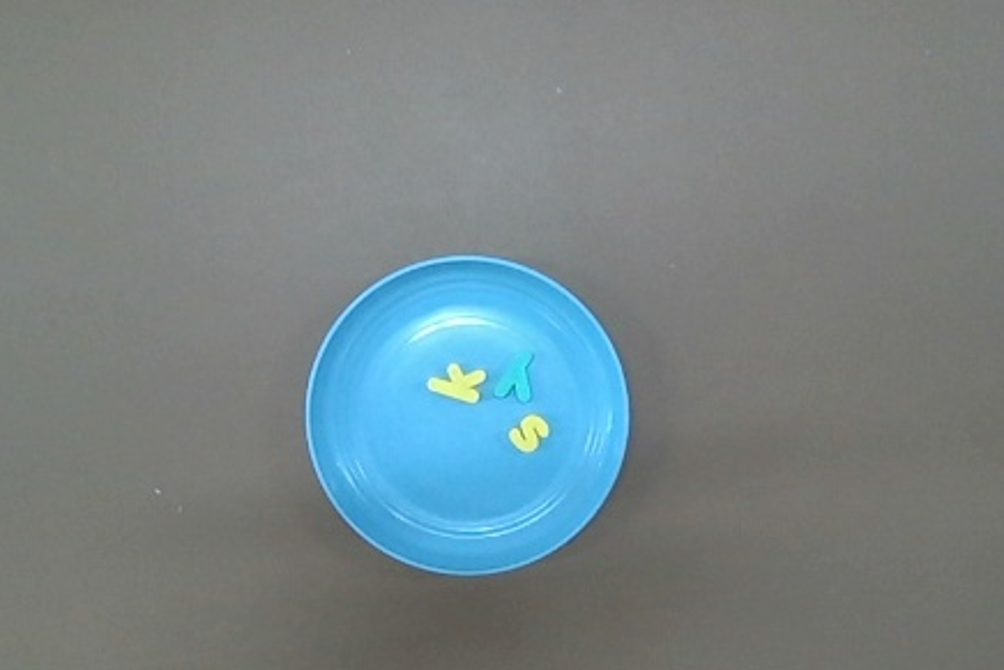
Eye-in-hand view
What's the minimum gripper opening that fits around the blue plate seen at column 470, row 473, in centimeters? 19.6cm
